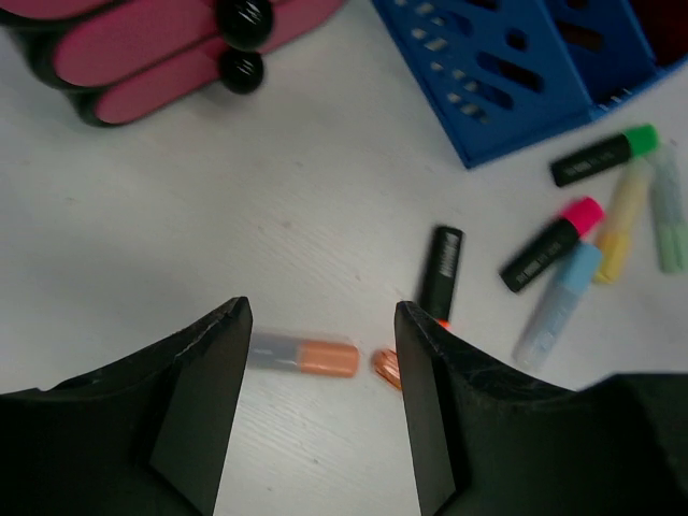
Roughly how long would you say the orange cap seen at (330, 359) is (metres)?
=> About 0.042 metres.
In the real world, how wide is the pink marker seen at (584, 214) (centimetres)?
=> 2.7 centimetres or so.
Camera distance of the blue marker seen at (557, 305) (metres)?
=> 0.349 metres from the camera.
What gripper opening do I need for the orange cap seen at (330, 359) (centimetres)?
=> 2.3 centimetres
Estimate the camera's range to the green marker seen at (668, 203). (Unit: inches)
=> It's about 14.9 inches away.
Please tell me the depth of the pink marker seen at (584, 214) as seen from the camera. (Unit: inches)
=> Around 13.8 inches.
